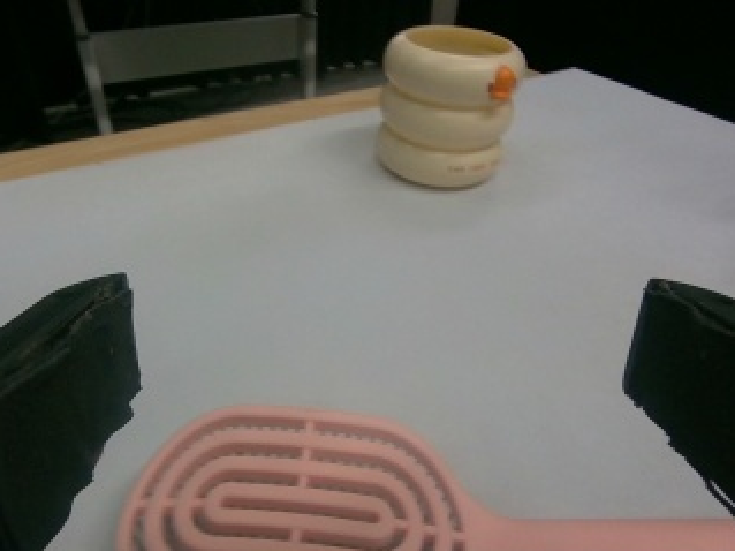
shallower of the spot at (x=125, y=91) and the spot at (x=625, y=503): The spot at (x=625, y=503)
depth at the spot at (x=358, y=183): 40 cm
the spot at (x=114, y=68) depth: 155 cm
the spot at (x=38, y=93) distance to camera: 144 cm
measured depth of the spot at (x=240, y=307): 28 cm
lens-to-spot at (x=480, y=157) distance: 39 cm
